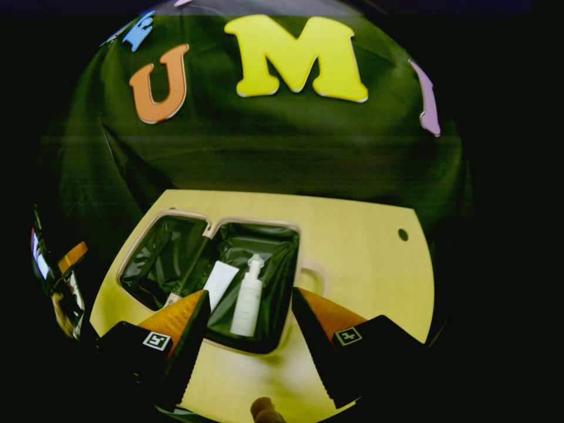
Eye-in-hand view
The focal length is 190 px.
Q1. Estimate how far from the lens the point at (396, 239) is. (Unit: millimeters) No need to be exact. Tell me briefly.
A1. 491 mm or so.

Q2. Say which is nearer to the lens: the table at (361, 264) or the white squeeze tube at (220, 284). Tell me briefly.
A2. the white squeeze tube

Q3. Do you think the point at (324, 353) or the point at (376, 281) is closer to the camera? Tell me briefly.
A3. The point at (324, 353), by the look of it.

